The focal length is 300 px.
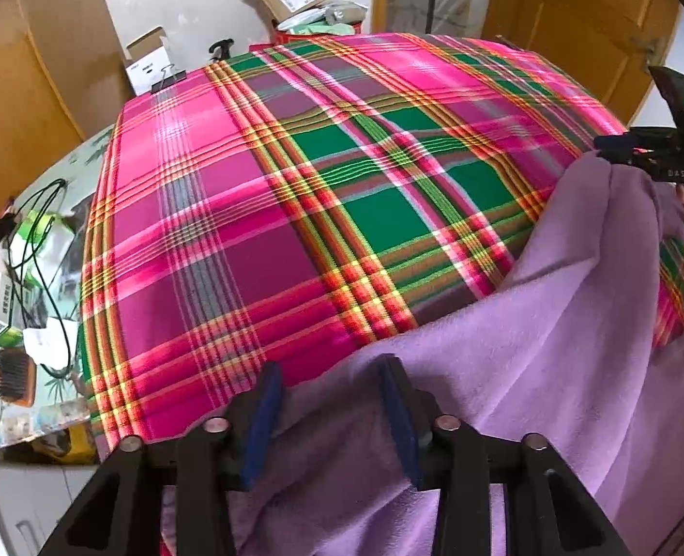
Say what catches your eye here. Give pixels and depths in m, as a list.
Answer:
- soft purple fleece garment (555,345): 0.120 m

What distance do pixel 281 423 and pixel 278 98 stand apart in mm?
251

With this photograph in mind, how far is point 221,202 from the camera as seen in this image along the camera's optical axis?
16.8cm

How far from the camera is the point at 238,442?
0.220 feet

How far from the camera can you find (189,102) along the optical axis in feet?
0.773

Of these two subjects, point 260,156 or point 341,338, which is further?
point 260,156

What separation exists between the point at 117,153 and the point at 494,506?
1.217ft

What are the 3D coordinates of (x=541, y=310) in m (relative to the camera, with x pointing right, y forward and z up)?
(0.096, 0.120, -0.015)

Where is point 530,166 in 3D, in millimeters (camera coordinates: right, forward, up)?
(150, 192, 91)

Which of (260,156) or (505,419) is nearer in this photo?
(505,419)

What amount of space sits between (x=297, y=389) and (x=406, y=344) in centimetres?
4.5

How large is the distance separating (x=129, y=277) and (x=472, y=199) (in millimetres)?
215

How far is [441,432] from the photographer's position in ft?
0.231

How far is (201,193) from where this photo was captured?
172 millimetres

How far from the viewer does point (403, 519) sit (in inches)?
3.23

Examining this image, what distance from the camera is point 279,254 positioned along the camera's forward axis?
0.497 ft

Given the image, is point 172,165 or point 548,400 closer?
point 548,400

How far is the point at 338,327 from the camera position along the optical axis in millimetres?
135
